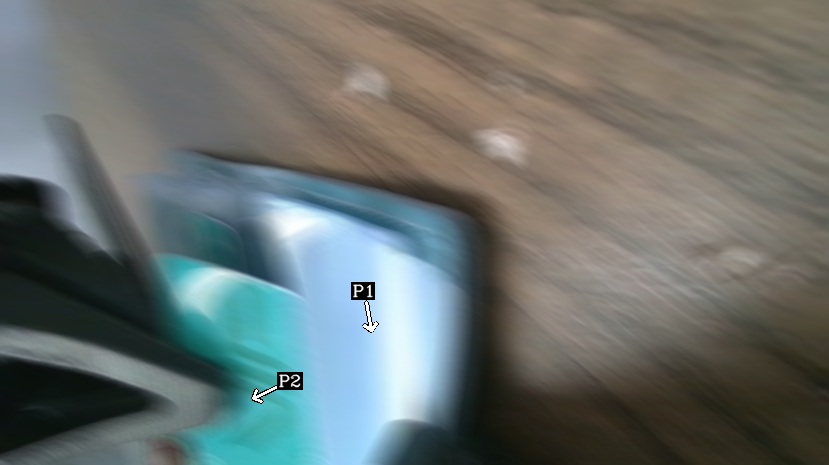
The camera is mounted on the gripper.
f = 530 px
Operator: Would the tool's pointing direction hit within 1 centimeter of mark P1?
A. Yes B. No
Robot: B.
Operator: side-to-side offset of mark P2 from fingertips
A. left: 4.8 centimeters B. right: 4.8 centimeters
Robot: A.
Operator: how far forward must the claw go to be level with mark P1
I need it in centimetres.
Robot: 1.2 centimeters
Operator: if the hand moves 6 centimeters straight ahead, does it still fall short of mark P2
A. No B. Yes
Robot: A.
